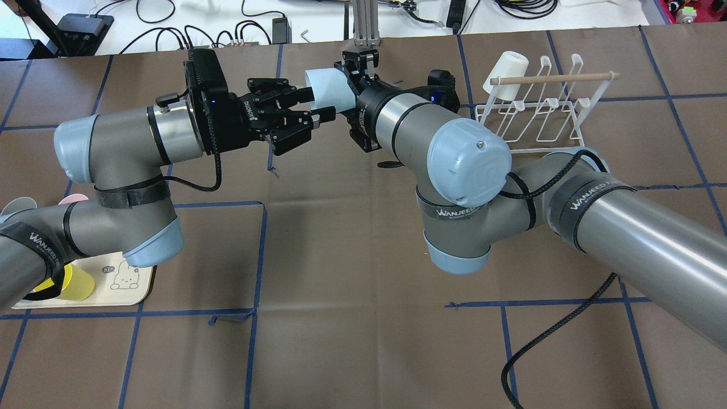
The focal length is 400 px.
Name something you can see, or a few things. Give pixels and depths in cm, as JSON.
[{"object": "white ikea cup", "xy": [510, 64], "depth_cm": 81.9}, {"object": "white wire cup rack", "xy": [550, 113], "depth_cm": 94.9}, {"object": "aluminium frame post", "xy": [366, 33], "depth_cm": 103.4}, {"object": "black power adapter", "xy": [281, 30], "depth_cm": 120.9}]
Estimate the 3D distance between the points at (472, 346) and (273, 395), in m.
0.382
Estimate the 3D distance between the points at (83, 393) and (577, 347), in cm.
93.2
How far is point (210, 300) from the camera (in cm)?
80.7
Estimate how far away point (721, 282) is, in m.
0.283
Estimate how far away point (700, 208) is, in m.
0.835
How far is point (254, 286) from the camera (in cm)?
82.1
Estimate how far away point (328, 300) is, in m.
0.796
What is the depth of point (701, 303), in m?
0.290
